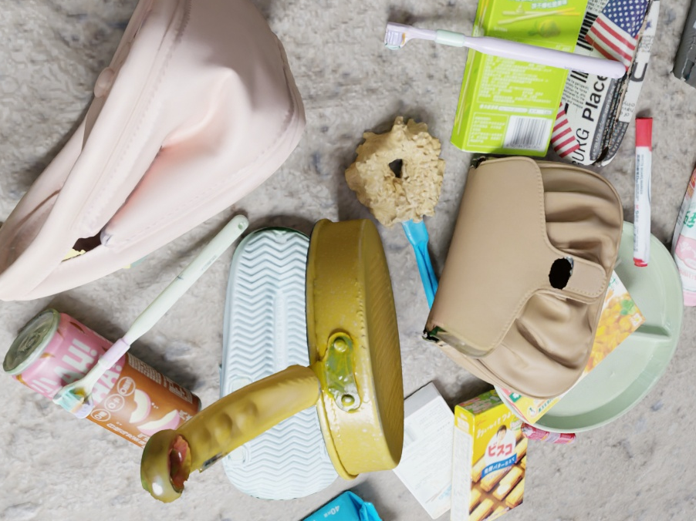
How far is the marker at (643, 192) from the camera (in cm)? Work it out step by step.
Edges: (644, 117), (641, 267)
Actual span across the line of sight ≈ 14.4 cm
Apparent span = √((644 − 641)² + (267 − 117)²) = 150 px
Focal length ≈ 710 px
Depth = focal length × actual span / apparent span = 710 × 14.4 / 150 = 68.2 cm
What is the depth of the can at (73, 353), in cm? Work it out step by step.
Edges: (19, 331), (174, 428)
Actual span across the line of sight ≈ 14.4 cm
Apparent span = √((174 − 19)² + (428 − 331)²) = 183 px
Depth = focal length × actual span / apparent span = 710 × 14.4 / 183 = 55.9 cm
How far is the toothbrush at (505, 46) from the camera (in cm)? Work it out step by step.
Edges: (385, 34), (626, 67)
Actual span across the line of sight ≈ 18.6 cm
Apparent span = √((626 − 385)² + (67 − 34)²) = 243 px
Depth = focal length × actual span / apparent span = 710 × 18.6 / 243 = 54.3 cm
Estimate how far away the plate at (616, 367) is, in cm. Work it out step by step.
Edges: (664, 246), (527, 424)
Actual span across the line of sight ≈ 22.9 cm
Apparent span = √((664 − 527)² + (424 − 246)²) = 225 px
Depth = focal length × actual span / apparent span = 710 × 22.9 / 225 = 72.3 cm
